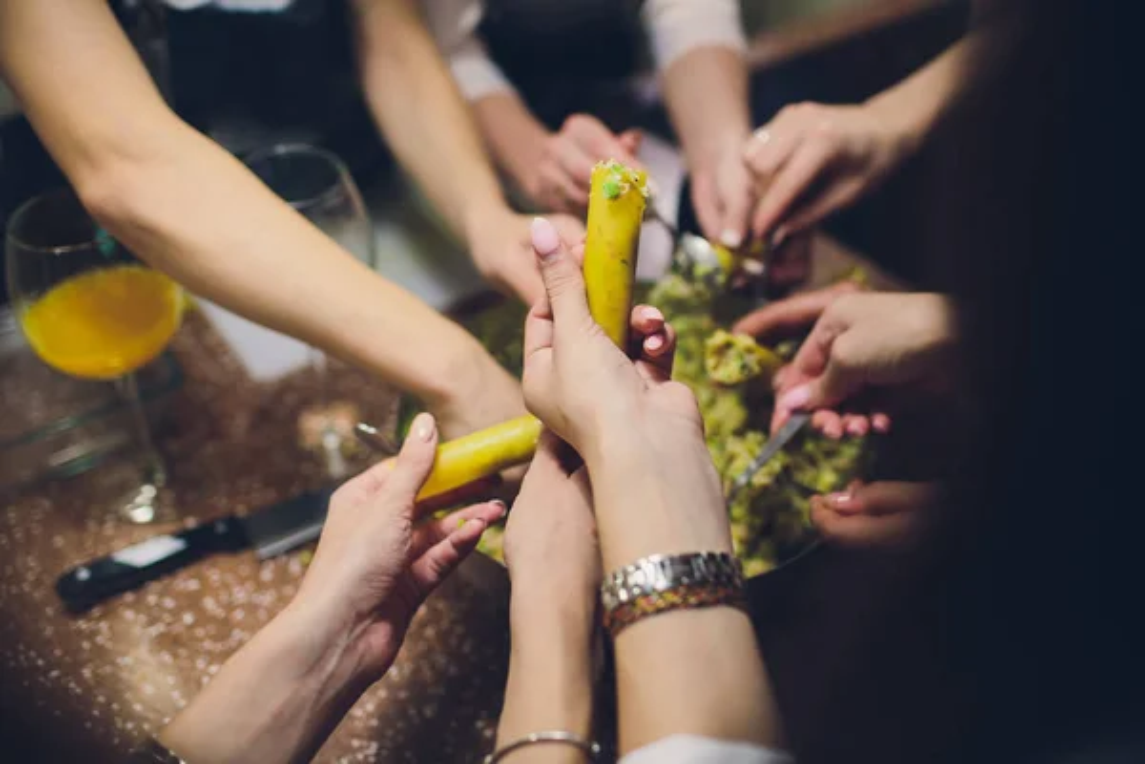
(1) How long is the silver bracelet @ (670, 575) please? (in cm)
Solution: 5.8 centimeters
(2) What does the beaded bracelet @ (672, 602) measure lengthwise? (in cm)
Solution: 5.8 centimeters
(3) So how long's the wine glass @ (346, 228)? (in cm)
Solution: 20.4 centimeters
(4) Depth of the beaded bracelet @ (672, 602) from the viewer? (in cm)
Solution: 46.5 centimeters
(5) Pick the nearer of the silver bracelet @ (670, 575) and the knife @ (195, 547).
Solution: the silver bracelet
